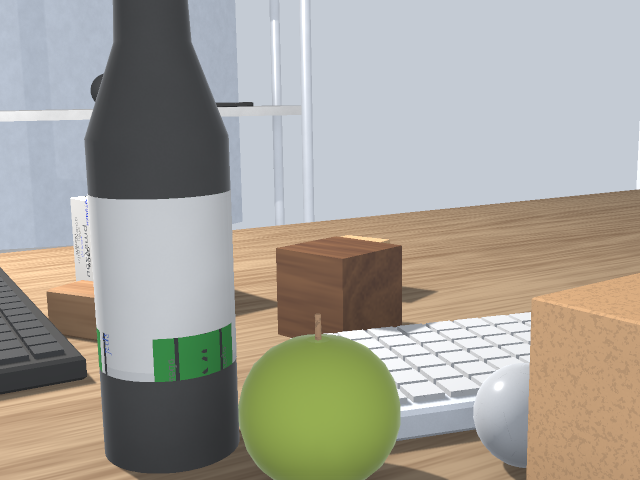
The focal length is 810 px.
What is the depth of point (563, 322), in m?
0.279
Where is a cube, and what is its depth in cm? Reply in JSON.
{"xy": [338, 286], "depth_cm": 48.9}
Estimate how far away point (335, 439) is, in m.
0.291
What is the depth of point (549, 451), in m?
0.290
